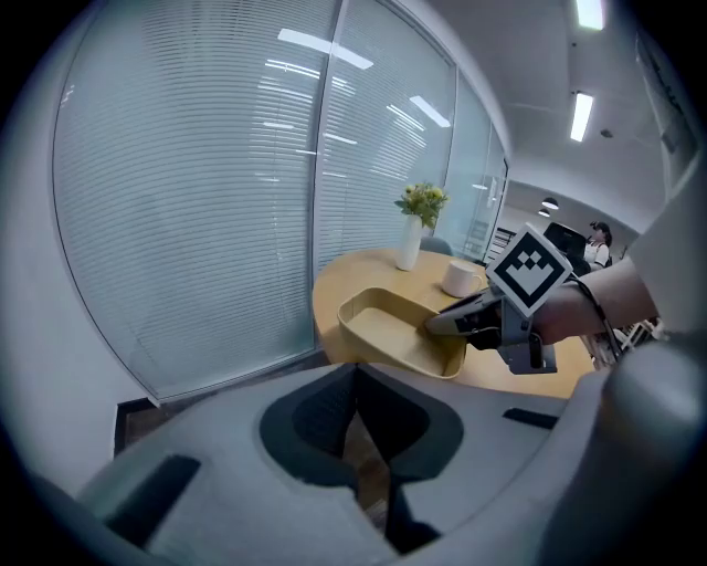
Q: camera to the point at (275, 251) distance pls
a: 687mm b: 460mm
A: a
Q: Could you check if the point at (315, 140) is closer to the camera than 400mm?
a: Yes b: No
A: b
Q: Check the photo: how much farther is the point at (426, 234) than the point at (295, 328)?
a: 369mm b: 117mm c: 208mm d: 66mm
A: a
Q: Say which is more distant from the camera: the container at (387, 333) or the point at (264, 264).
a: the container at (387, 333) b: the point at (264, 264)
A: b
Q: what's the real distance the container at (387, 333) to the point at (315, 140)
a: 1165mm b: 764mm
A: b
